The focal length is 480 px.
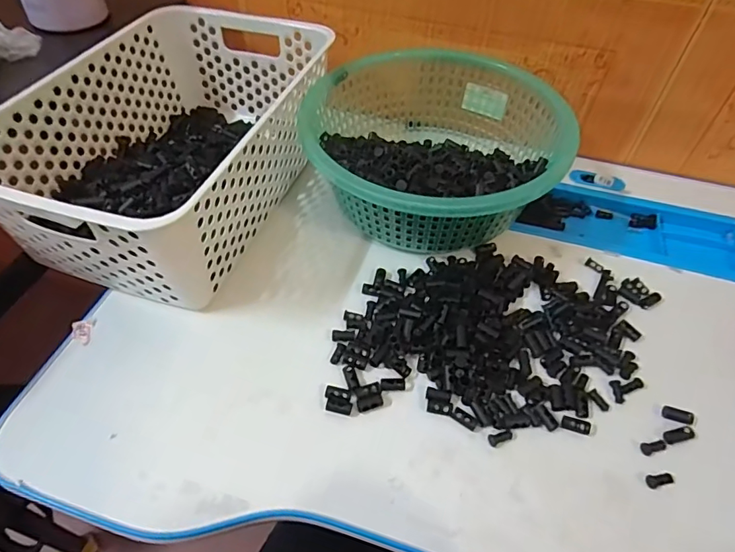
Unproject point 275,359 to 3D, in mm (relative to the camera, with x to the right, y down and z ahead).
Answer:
(-70, 63, 359)

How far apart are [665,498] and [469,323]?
0.165 m

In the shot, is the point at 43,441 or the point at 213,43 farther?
the point at 213,43

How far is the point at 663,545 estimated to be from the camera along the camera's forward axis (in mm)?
286

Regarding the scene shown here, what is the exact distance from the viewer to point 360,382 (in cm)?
34.9

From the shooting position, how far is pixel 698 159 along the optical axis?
507 millimetres

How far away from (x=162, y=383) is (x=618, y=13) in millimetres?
503

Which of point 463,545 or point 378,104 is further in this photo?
point 378,104

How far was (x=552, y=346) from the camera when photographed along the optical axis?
36.9cm

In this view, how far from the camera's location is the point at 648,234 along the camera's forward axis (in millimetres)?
480

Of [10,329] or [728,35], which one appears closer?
[728,35]

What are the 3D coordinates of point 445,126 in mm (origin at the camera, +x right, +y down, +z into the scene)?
(88, -169, 539)

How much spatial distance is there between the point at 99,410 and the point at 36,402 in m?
0.045

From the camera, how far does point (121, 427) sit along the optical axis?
0.324 m

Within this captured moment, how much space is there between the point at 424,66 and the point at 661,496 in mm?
437

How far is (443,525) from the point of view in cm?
29.2

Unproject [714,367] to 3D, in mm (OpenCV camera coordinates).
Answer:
(264, 70, 362)

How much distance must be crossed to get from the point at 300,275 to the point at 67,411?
19.6 centimetres

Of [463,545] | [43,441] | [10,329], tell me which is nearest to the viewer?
[463,545]

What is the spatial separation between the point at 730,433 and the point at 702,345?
0.074 meters

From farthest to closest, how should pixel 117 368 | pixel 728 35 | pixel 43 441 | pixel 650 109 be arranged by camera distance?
1. pixel 650 109
2. pixel 728 35
3. pixel 117 368
4. pixel 43 441

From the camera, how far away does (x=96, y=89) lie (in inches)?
17.86

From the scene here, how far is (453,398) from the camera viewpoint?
340mm
